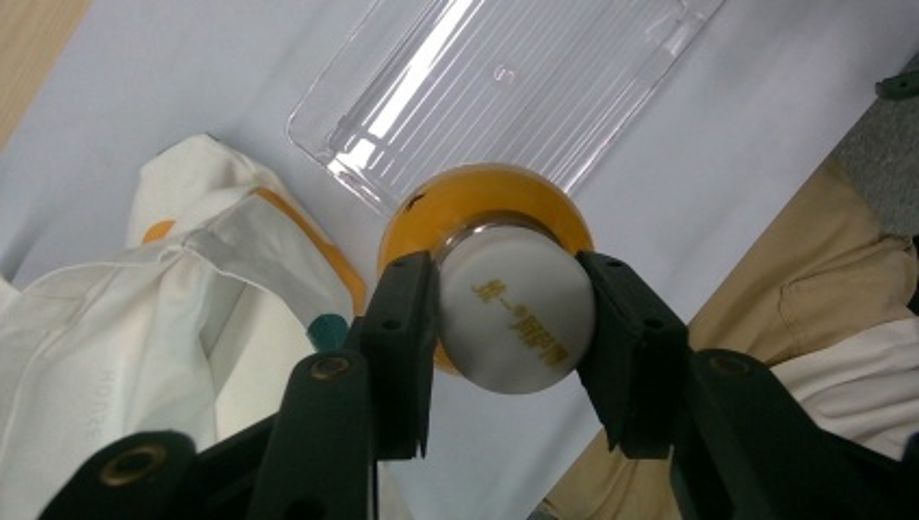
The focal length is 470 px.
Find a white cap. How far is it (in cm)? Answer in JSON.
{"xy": [514, 284], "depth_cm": 8.9}
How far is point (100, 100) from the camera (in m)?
0.34
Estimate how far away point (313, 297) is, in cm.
26.3
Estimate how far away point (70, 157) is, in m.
0.34
